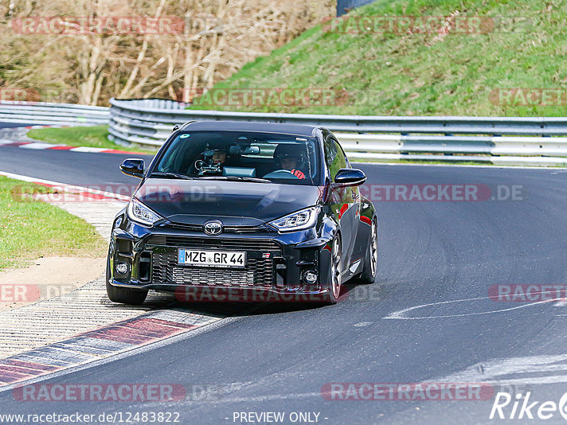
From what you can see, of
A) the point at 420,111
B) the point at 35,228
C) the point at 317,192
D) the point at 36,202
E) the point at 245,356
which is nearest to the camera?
the point at 245,356

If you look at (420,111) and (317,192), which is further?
(420,111)

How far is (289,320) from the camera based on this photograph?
640 inches

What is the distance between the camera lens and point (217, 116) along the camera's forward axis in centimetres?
5124

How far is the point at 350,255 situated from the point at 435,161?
2880cm

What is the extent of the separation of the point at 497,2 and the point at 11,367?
184ft

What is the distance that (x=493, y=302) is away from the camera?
56.9 feet

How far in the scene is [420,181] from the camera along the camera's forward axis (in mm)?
37478

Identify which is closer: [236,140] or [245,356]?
[245,356]

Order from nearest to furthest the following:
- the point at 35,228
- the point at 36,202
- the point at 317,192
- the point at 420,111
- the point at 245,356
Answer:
the point at 245,356
the point at 317,192
the point at 35,228
the point at 36,202
the point at 420,111

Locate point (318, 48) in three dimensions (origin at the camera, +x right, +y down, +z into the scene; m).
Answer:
(1.28, -6.05, 73.38)

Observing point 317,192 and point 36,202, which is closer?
point 317,192

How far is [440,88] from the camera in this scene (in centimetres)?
6049

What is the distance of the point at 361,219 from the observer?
19.8 m

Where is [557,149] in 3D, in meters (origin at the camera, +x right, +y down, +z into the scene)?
(6.10, -1.41, 44.30)

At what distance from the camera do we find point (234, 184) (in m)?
17.6

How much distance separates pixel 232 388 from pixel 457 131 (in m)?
35.4

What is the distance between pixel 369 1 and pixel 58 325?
61950mm

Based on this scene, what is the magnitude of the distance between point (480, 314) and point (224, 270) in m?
2.14

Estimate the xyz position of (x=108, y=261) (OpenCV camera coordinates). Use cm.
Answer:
(-150, 42, 1703)

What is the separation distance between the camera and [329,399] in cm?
1149

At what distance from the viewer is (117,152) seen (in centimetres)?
5080

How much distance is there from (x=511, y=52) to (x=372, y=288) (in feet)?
143
